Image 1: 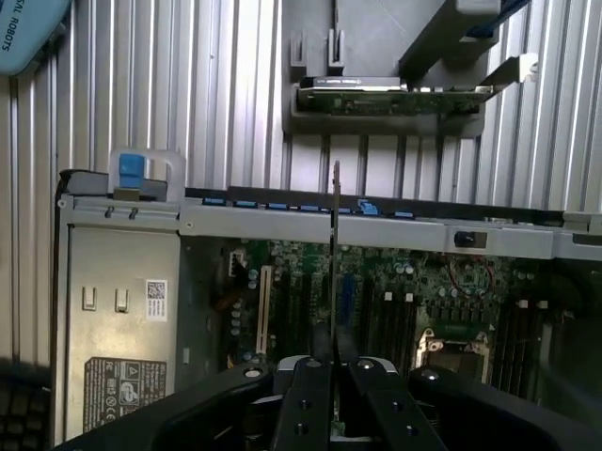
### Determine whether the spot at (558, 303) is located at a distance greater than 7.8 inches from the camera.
Yes.

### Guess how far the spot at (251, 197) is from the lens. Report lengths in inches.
I'd say 14.4 inches.

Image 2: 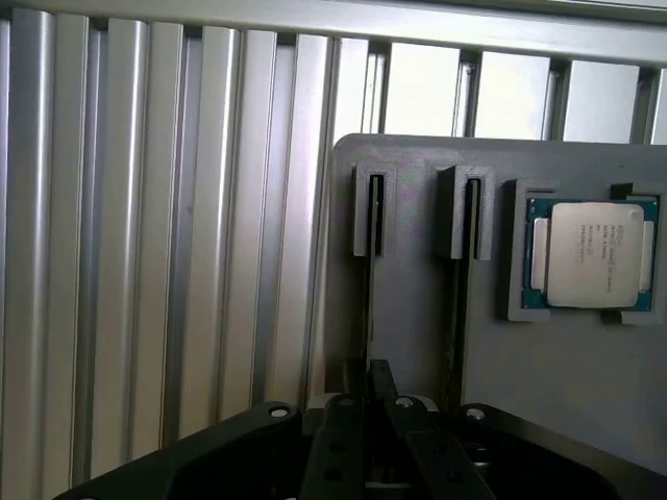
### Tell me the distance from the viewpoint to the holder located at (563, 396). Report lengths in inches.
7.1 inches from the camera.

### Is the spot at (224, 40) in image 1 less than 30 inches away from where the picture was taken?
Yes.

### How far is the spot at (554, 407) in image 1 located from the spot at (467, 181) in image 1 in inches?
About 9.5 inches, straight-line.

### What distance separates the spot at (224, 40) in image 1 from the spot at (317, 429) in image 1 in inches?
Around 15.1 inches, point to point.

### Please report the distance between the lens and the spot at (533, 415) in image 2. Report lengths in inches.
Maybe 7.1 inches.

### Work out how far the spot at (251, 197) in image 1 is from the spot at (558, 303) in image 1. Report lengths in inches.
~12.6 inches

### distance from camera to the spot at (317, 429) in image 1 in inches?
The spot at (317, 429) in image 1 sits about 3.0 inches away.

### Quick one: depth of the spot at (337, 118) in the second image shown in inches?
Depth: 6.9 inches.

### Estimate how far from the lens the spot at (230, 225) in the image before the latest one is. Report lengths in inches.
8.5 inches or so.

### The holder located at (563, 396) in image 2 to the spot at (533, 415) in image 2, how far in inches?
Around 0.6 inches.

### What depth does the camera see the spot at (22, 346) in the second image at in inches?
The depth is 7.1 inches.

